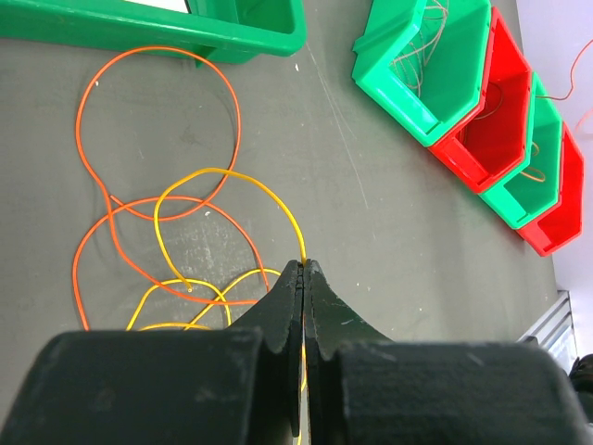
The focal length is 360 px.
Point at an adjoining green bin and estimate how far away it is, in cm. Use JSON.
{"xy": [525, 192], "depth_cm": 53.6}
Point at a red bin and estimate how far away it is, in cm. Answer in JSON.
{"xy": [559, 226], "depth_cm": 58.2}
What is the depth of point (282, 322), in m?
0.08
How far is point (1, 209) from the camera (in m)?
0.19
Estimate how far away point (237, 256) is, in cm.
27.4
